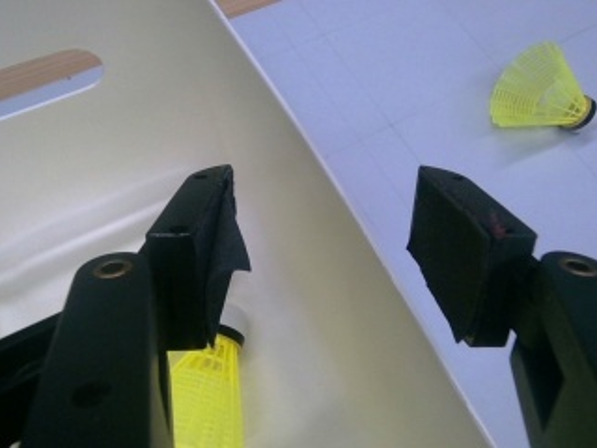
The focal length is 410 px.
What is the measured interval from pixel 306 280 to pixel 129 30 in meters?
0.17

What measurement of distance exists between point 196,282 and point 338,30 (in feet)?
1.06

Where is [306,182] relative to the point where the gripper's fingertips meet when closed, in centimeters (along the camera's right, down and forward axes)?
(0.0, -2.5, 18.2)

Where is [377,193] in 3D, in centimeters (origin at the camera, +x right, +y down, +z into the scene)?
(5.8, -2.2, 29.6)

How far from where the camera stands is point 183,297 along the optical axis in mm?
81

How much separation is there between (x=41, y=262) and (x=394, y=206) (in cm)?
23.6

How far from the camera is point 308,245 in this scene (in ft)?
0.90

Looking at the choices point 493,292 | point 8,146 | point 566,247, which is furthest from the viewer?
point 566,247

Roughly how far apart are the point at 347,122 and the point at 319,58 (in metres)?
0.06

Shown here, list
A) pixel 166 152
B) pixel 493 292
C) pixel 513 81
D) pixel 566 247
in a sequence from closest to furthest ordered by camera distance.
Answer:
pixel 493 292
pixel 166 152
pixel 566 247
pixel 513 81

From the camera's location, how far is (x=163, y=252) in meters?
0.08

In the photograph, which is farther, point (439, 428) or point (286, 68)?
point (286, 68)

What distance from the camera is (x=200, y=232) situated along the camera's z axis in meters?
0.08

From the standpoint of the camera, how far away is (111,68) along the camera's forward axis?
0.20 metres

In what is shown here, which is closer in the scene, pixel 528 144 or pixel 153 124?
pixel 153 124

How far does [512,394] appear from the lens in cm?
25.2

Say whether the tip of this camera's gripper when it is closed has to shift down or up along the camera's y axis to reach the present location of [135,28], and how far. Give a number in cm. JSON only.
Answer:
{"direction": "up", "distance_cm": 8.5}

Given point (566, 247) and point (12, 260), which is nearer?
point (12, 260)

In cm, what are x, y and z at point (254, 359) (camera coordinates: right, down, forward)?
(-2.6, 8.2, 24.4)

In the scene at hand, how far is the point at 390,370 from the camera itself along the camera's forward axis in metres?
0.25

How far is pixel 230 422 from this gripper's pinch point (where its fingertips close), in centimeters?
14.1

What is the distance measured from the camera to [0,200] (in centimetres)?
23.4

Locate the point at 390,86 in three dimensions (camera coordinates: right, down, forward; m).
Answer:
(0.076, -0.112, 0.331)

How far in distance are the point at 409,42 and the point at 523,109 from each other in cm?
11.1

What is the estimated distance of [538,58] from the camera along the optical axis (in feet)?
0.98

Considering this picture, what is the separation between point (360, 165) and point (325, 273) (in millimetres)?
88

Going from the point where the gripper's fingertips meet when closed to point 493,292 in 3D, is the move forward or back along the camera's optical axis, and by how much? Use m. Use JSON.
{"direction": "back", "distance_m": 0.027}
